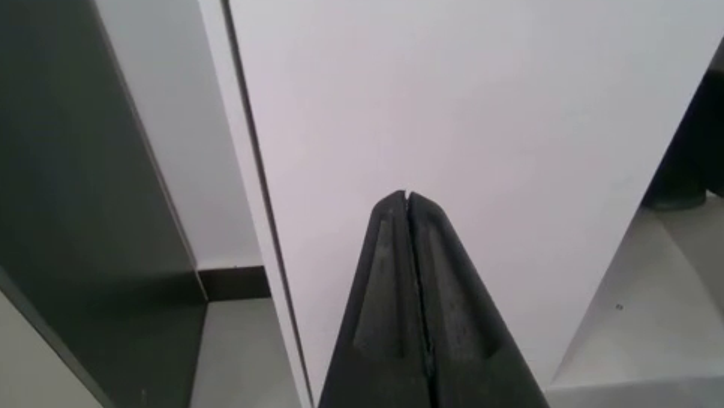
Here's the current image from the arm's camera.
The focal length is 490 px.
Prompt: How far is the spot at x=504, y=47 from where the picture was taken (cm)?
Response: 26.6 centimeters

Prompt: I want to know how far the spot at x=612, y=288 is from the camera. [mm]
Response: 635 millimeters

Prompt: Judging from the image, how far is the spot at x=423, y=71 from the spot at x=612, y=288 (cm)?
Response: 50.5 centimeters

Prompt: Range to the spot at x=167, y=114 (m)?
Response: 0.615 meters

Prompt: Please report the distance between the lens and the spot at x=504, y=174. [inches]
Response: 12.8 inches

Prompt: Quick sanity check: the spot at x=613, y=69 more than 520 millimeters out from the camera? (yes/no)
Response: no

